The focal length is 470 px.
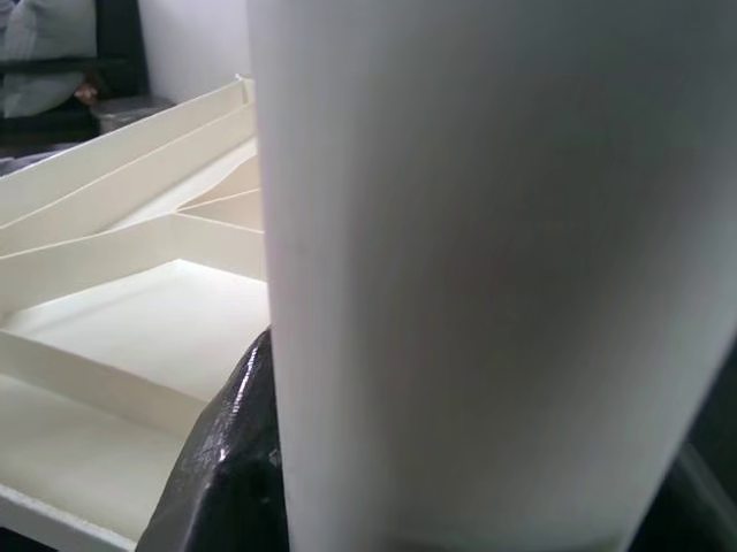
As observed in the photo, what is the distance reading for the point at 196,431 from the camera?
0.065m

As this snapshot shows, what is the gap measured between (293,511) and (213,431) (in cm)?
1.5

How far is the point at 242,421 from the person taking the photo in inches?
2.41

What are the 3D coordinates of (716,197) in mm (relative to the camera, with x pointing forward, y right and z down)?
(45, 34, -7)

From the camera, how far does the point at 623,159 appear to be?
0.043 m

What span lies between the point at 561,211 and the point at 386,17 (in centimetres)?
2.4

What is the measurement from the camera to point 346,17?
43 millimetres

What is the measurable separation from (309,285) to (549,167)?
0.098 ft

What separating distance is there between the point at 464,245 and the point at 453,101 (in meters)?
0.014

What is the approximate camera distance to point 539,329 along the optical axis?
49 mm

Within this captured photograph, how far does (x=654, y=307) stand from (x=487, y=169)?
0.024m

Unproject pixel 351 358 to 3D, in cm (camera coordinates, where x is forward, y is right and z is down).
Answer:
(5.5, -0.2, 1.1)

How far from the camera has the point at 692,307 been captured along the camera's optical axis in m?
0.050

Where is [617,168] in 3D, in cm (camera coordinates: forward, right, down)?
(4.3, 2.3, -0.9)

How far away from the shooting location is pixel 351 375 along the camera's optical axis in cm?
5.6

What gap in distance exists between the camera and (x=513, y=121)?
0.042 metres

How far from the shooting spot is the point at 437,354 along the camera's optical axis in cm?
5.2
